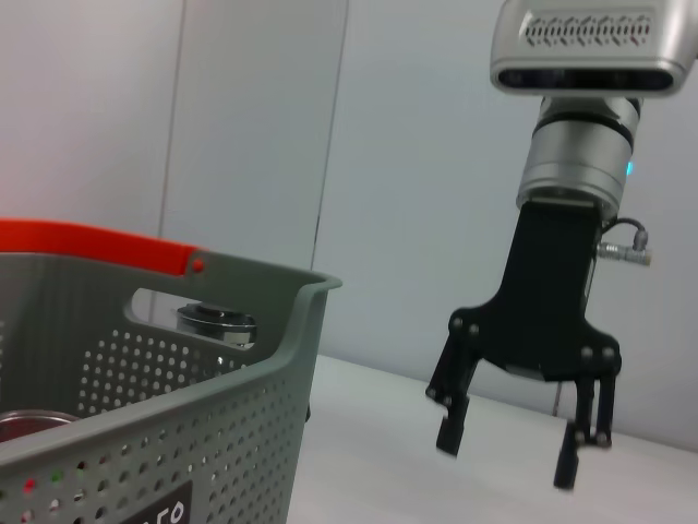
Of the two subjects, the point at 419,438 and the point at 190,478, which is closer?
the point at 190,478

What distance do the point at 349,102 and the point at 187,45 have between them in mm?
371

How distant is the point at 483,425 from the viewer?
79.1 centimetres

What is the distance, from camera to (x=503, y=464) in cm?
68.0

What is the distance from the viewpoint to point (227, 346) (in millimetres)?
461

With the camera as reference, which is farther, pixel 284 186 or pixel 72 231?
pixel 284 186

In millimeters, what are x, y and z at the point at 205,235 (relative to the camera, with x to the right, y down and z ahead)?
(-154, -35, 747)

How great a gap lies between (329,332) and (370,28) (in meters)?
0.455

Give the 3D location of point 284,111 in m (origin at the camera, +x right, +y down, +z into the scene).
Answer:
(-0.076, -0.201, 0.867)

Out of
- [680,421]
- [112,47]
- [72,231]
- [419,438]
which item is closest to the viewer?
[72,231]

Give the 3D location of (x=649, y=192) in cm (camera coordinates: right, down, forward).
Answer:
(37.9, -9.1, 82.8)

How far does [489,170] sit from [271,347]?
562 mm

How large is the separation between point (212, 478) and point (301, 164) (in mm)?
680

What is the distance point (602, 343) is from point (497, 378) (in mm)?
551

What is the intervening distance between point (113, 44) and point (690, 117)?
2.155 ft

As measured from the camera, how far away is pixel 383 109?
972 millimetres

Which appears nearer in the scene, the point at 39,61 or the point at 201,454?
the point at 201,454

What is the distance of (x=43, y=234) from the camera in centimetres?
48.7

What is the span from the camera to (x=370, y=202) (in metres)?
0.985

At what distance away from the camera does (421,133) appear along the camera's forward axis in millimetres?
949

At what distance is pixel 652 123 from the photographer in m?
0.824

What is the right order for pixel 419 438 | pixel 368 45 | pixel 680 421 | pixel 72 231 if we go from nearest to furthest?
pixel 72 231, pixel 419 438, pixel 680 421, pixel 368 45

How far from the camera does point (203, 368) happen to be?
0.468 m
